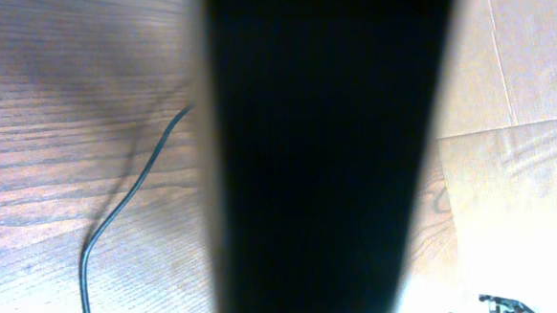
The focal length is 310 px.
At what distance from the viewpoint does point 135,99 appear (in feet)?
1.02

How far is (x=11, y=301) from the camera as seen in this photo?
0.23 metres

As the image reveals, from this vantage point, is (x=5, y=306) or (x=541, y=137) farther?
(x=541, y=137)

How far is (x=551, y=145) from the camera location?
23.80 inches

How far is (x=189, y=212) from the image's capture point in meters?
0.33

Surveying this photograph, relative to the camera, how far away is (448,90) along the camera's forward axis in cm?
73.0

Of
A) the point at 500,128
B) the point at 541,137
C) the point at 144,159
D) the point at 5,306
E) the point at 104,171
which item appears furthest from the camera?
the point at 500,128

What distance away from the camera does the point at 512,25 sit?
0.61 m

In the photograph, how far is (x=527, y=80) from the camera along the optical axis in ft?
2.01

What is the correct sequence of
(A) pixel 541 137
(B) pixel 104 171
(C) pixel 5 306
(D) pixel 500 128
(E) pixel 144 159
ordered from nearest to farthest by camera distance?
(C) pixel 5 306, (B) pixel 104 171, (E) pixel 144 159, (A) pixel 541 137, (D) pixel 500 128

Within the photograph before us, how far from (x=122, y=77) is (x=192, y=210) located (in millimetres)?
149

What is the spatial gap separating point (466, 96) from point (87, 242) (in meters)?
0.77

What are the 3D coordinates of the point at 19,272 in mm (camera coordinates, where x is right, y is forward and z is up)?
(-194, 240, -87)

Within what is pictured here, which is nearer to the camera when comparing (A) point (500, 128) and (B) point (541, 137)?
(B) point (541, 137)

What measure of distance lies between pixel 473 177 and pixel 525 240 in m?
0.17

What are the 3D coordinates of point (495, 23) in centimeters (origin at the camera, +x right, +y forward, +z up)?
(45.8, 63.1, 28.1)

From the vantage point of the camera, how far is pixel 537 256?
662 mm

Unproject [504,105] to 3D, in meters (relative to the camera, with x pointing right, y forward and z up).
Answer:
(0.492, 0.650, 0.110)

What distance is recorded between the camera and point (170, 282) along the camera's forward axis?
30.9cm

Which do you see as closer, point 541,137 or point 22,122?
point 22,122

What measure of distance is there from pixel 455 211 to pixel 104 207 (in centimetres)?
79.3

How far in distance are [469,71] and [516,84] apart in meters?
0.10

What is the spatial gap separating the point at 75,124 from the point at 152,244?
0.13m
